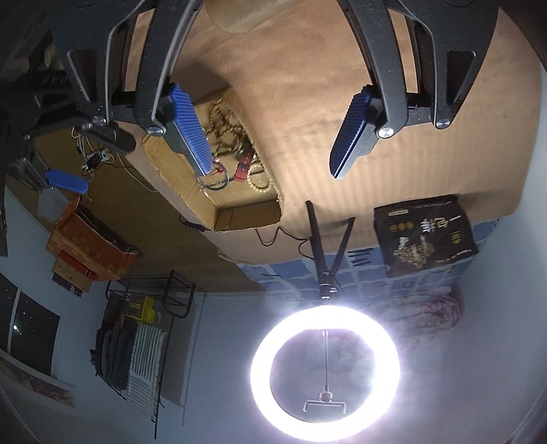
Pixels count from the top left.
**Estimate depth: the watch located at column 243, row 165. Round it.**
0.32 m or so.

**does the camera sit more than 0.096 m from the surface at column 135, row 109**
No.

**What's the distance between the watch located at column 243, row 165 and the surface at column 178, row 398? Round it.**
Looks like 2.39 m.

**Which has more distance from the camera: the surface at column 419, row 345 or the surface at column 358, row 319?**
Looks like the surface at column 419, row 345.

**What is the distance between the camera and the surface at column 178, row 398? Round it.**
1.49 m from the camera.

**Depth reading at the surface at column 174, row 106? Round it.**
It's roughly 0.07 m from the lens.

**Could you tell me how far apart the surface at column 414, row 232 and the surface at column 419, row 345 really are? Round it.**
The distance is about 0.79 m.

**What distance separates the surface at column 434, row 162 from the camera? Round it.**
0.31 m.

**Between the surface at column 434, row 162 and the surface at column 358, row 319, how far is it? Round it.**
Estimated: 0.34 m.

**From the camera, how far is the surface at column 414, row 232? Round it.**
The surface at column 414, row 232 sits about 0.38 m away.

